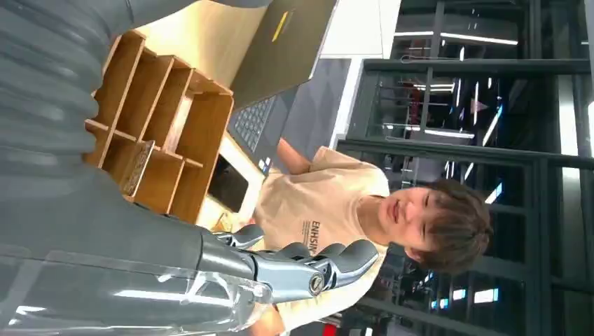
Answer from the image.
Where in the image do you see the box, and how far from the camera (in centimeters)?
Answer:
x=211, y=133, 37.2 centimeters
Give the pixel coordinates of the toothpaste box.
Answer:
no toothpaste box in view
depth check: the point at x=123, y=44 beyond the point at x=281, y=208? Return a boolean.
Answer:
false
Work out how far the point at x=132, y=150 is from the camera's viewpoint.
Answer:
30.5 centimeters
